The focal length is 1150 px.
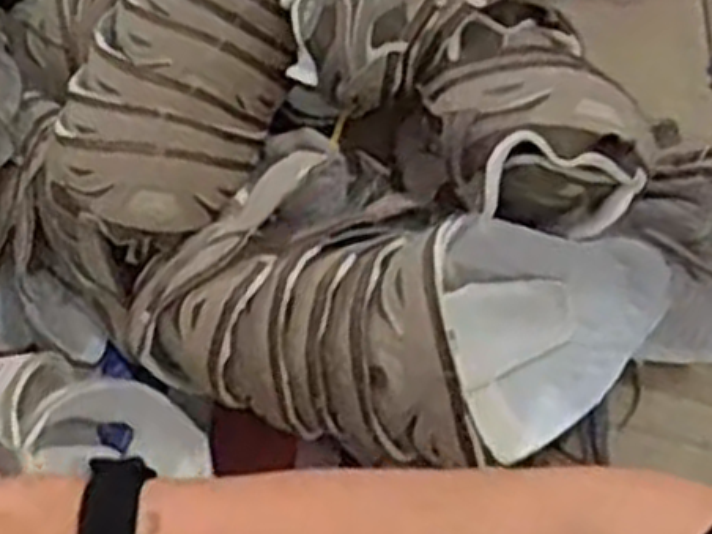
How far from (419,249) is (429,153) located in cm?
11.9

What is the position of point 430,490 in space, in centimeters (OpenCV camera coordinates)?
(2.4, 7.5, 40.8)

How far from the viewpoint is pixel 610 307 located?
2.984 feet

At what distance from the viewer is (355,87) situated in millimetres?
858

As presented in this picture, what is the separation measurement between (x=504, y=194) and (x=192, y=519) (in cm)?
49.2

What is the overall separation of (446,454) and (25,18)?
1.911 feet

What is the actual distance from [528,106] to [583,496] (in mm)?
440

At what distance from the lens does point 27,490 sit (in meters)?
0.408

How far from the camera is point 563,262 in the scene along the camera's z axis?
2.883 feet

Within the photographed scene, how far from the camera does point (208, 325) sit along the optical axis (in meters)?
0.839

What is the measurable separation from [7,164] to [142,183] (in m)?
0.169

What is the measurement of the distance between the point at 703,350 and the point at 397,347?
0.355 metres

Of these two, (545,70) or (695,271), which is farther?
(695,271)

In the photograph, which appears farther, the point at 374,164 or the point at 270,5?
the point at 374,164

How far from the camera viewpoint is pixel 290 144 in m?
0.989

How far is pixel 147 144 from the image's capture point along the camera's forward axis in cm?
86.5

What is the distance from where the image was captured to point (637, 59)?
1.403m

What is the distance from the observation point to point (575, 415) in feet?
3.031

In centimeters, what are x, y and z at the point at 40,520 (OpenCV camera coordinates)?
(-11.2, 9.0, 40.2)

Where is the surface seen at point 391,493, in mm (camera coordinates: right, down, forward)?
(11, 77, 407)
